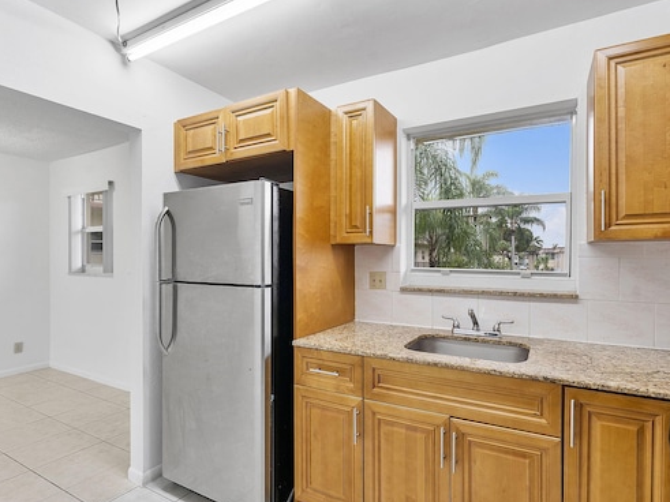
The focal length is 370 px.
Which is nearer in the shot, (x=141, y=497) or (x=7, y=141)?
(x=141, y=497)

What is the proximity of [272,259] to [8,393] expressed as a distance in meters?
3.51

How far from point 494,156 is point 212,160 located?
1683mm

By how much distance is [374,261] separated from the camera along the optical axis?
2384 millimetres

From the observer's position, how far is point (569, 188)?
1.91 metres

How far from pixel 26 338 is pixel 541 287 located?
5.16m

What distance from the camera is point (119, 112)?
2.15 meters

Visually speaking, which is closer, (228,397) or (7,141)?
(228,397)

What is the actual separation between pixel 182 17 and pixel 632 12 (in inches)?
84.3

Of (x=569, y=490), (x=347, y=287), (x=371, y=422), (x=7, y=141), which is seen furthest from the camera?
(x=7, y=141)

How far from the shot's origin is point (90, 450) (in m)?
2.63

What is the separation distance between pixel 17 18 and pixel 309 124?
1.36m

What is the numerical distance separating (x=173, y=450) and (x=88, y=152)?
333 centimetres

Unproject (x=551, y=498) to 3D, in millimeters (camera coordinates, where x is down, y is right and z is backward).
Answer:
(896, 787, -1257)

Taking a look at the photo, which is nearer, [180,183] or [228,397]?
[228,397]

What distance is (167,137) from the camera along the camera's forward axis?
238 centimetres

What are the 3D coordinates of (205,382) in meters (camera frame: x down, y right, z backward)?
(0.69, -0.67, -1.98)

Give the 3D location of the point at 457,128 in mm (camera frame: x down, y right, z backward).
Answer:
(-755, 769, -2228)

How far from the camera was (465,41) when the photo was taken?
6.57 ft

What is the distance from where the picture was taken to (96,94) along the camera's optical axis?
2.06m

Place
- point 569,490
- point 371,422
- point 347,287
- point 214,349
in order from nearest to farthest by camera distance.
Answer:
point 569,490
point 371,422
point 214,349
point 347,287

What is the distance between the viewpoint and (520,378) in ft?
4.30

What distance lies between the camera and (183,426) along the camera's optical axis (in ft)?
6.82
